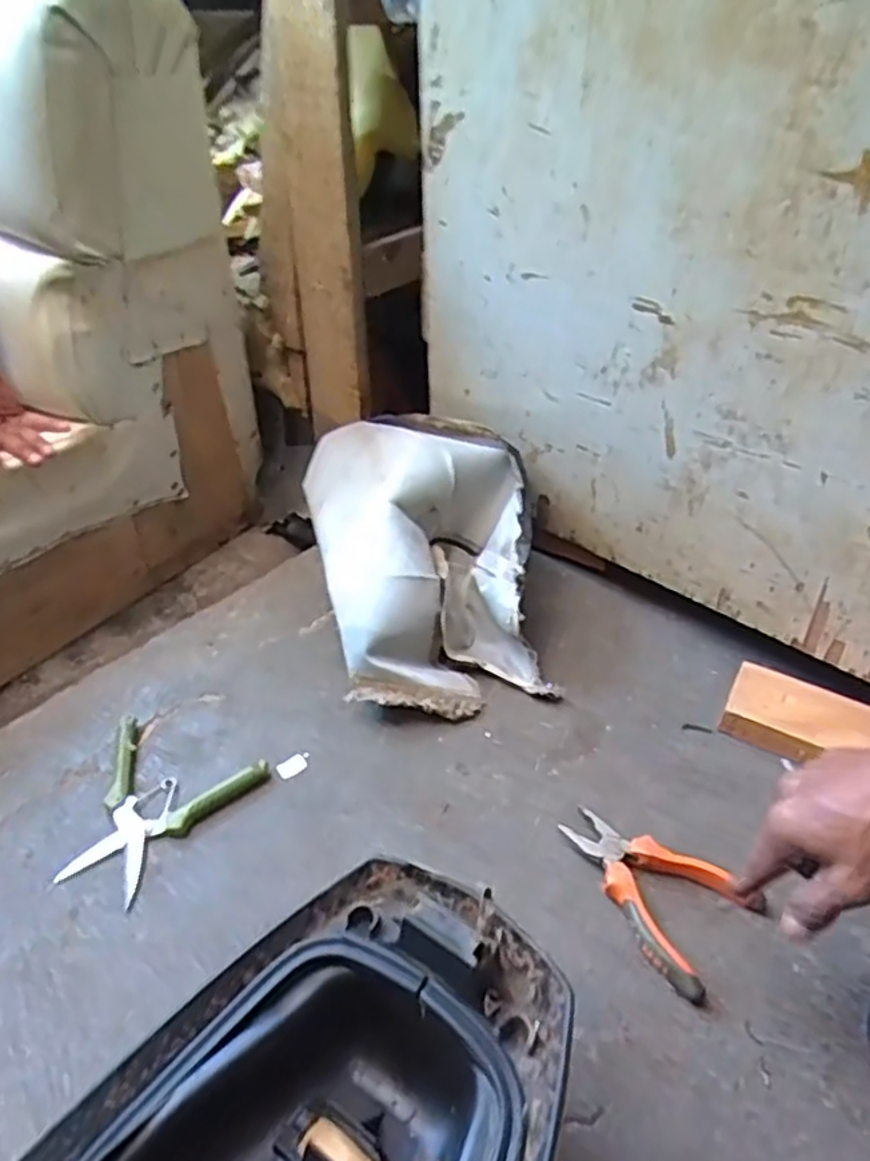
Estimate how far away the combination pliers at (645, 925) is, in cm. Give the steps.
Edges: (579, 809), (706, 995)
Actual size across the view ≈ 17.8 cm
Size in the image = √((706 − 579)² + (995 − 809)²) = 225 px
Focal length ≈ 770 px
Depth = focal length × actual size / size in the image = 770 × 17.8 / 225 = 60.9 cm
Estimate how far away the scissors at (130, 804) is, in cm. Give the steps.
Edges: (133, 717), (61, 884)
Actual size across the view ≈ 15.6 cm
Size in the image = √((133 − 61)² + (884 − 717)²) = 182 px
Depth = focal length × actual size / size in the image = 770 × 15.6 / 182 = 66.0 cm
